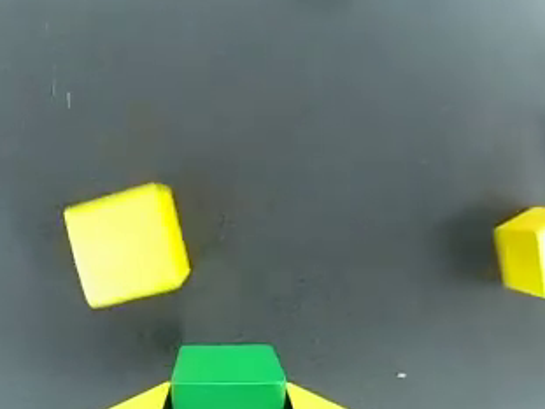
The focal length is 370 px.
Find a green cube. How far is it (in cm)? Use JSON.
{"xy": [226, 390], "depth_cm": 9.6}
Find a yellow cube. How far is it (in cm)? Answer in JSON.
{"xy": [127, 243], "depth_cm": 10.6}
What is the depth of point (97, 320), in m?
0.138
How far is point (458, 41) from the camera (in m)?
0.125
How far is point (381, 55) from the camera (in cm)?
12.7
